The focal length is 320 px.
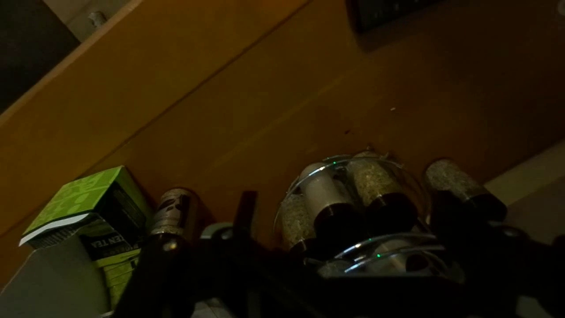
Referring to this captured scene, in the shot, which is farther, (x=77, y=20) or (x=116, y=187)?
(x=77, y=20)

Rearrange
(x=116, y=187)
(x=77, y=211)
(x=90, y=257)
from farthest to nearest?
(x=90, y=257)
(x=116, y=187)
(x=77, y=211)

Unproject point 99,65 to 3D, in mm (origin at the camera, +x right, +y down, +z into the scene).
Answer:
(-169, -87, 296)

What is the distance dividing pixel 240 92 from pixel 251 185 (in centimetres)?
11.1

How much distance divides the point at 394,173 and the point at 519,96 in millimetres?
172

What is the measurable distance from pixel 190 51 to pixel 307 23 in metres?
0.11

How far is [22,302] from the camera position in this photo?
0.860 ft

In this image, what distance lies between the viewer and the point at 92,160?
341 mm

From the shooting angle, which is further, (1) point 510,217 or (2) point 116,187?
(1) point 510,217

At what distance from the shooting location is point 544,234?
33.7 cm

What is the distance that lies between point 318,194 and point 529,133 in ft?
0.91

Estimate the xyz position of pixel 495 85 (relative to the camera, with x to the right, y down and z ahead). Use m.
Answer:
(0.230, -0.082, 0.352)

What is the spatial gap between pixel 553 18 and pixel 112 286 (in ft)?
1.77

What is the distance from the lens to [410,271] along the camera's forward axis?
23.6 centimetres

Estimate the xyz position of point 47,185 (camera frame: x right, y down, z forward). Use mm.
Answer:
(-255, 26, 349)

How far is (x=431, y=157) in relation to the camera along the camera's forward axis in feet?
1.27

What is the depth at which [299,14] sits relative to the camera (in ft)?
0.97

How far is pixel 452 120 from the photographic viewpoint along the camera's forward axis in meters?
0.37

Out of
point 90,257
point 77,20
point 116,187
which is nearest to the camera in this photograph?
point 116,187

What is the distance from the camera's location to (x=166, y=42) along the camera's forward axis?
293 mm

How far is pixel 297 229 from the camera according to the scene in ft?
1.00

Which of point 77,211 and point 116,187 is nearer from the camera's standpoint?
point 77,211

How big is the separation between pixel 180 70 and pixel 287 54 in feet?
0.34
